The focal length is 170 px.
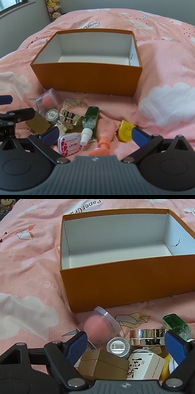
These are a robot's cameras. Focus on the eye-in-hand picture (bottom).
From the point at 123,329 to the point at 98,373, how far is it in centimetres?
12.3

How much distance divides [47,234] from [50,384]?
51.6 centimetres

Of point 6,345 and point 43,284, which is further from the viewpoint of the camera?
point 43,284

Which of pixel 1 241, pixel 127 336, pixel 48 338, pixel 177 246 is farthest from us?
pixel 1 241

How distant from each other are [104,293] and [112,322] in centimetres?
5.4

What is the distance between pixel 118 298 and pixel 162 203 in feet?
2.15

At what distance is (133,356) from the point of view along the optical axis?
26.1cm

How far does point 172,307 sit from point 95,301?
165mm

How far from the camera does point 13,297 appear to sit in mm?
272

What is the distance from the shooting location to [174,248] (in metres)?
0.42

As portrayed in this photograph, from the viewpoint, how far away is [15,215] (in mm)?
709

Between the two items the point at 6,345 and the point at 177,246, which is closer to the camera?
the point at 6,345

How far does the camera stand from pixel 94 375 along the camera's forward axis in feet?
0.71

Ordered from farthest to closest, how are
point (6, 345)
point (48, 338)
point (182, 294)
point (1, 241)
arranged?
1. point (1, 241)
2. point (182, 294)
3. point (48, 338)
4. point (6, 345)

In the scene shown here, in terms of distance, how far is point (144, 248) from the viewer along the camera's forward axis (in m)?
0.46

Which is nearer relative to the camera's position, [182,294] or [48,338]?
[48,338]

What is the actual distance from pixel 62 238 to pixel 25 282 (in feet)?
0.41

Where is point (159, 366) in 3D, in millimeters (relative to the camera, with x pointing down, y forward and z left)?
(105, 220, -89)

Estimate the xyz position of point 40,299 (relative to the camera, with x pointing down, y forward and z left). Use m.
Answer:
(0.005, 0.299, 0.107)

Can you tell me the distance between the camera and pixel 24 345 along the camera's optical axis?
0.09m

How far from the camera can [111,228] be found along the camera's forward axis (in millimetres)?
428

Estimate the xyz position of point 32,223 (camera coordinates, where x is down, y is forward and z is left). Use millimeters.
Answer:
(-293, 604, 280)

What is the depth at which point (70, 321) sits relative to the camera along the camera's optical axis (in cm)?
30.0
